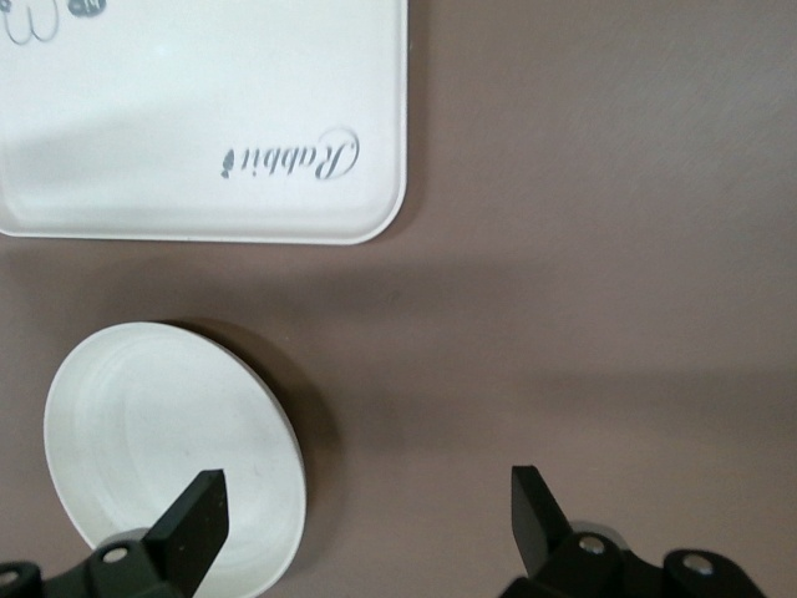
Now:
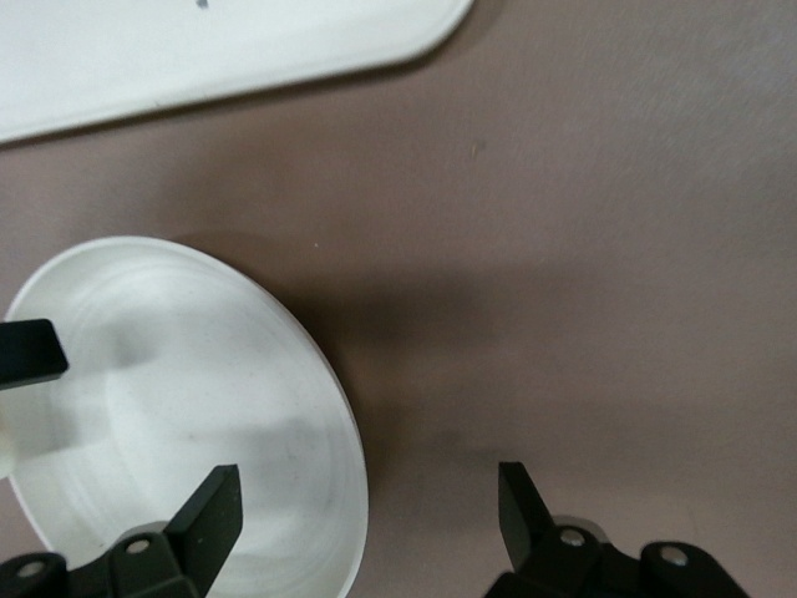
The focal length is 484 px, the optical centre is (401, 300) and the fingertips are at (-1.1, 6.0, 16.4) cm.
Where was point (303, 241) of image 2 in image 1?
[275, 332]
